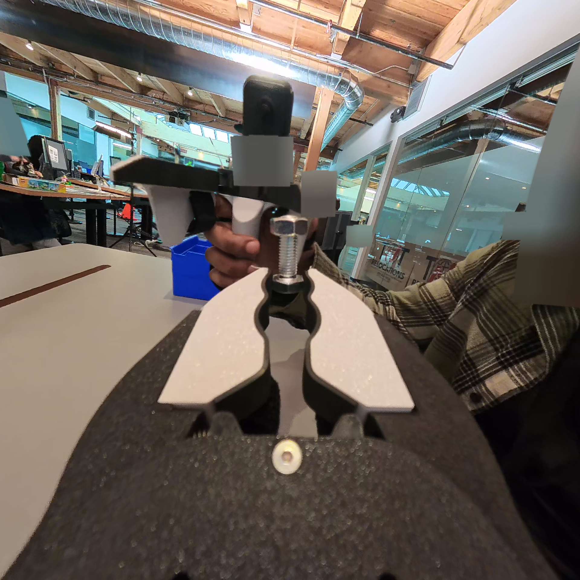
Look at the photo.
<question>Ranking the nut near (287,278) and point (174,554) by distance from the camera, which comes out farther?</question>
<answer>nut near (287,278)</answer>
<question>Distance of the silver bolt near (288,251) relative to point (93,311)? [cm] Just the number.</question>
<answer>42</answer>
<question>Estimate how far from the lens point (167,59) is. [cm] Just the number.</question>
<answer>340</answer>
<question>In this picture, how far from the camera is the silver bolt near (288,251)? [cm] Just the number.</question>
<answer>12</answer>
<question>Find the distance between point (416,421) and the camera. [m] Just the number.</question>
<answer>0.06</answer>
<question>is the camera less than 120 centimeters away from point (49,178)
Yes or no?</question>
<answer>no</answer>
